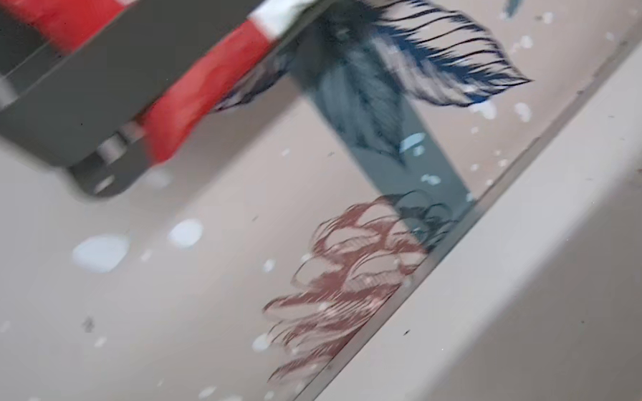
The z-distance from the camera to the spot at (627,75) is 52.6cm.
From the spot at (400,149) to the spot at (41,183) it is 30.0cm.
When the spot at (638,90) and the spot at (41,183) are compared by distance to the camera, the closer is the spot at (41,183).
